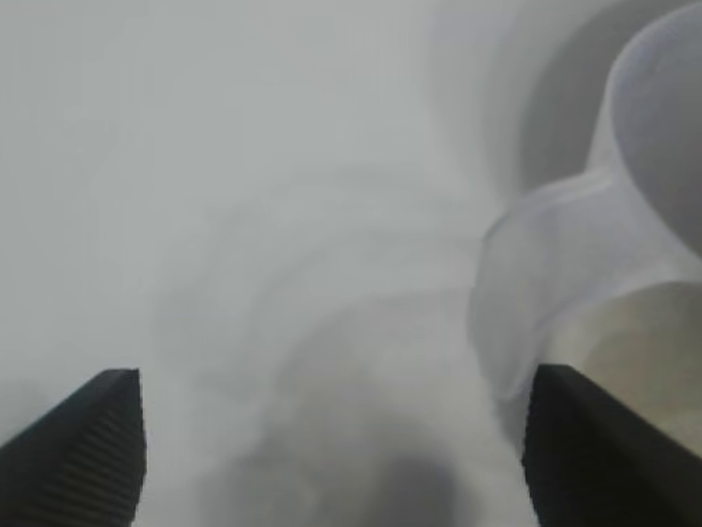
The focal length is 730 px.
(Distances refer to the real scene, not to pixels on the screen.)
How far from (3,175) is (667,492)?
0.197m

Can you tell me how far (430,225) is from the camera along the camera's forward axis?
19.8 cm

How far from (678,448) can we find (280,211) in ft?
0.427

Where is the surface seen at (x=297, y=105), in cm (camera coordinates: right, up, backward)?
(-1.7, 5.0, -22.9)

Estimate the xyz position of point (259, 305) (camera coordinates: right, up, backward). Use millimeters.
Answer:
(-23, -11, -183)

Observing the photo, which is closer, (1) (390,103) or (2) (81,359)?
(2) (81,359)

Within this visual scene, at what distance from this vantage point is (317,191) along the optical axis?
0.207m

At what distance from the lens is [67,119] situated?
8.96 inches

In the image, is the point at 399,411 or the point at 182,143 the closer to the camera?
the point at 399,411

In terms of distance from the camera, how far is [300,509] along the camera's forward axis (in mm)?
152

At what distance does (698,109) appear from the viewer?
222mm

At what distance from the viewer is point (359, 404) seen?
166mm

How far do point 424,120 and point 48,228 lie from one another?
0.114m

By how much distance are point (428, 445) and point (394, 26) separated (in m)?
0.153

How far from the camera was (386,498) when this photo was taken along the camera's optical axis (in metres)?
0.154

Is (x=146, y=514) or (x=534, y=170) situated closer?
(x=146, y=514)

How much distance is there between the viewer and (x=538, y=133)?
0.219 m

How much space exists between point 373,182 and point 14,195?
103mm

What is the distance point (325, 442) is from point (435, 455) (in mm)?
24

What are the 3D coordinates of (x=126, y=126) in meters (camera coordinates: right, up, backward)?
(-0.070, 0.043, -0.225)

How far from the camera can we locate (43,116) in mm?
229
